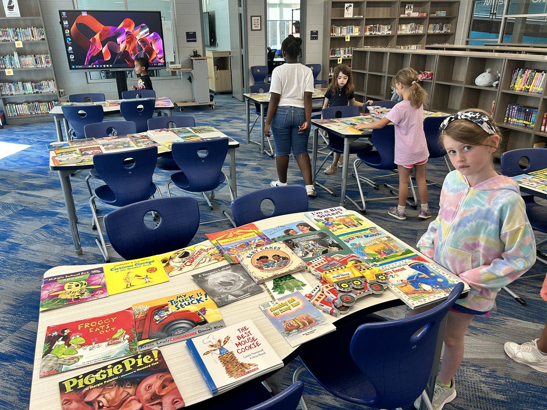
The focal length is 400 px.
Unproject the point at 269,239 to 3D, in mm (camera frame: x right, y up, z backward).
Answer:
(-18, -164, -1884)

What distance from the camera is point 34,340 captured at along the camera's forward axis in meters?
2.42

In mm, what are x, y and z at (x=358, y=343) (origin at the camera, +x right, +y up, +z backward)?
(262, -429, -1239)

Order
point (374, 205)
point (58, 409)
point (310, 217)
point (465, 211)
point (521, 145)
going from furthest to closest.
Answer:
point (521, 145) > point (374, 205) > point (310, 217) > point (465, 211) > point (58, 409)

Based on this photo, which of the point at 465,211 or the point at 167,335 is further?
the point at 465,211

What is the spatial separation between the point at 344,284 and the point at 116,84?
810 cm

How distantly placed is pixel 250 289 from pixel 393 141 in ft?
9.16

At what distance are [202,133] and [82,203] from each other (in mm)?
1669

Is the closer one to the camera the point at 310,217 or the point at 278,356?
the point at 278,356

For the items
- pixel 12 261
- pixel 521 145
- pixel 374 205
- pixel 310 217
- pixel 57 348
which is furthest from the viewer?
pixel 521 145

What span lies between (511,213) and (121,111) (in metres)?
4.58

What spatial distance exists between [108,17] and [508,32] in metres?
8.89

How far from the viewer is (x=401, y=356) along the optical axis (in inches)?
52.0

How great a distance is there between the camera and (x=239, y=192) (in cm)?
463

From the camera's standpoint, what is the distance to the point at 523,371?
7.18ft

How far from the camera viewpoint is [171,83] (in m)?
9.36

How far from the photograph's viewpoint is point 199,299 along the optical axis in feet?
4.84

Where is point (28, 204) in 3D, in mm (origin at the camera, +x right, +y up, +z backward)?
(-2695, 8, -4402)

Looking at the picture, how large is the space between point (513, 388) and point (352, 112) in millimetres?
3340

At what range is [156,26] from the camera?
8.46 metres

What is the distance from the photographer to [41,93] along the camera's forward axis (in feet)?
26.7

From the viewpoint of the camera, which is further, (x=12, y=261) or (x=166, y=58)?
(x=166, y=58)

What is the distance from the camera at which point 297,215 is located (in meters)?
2.16
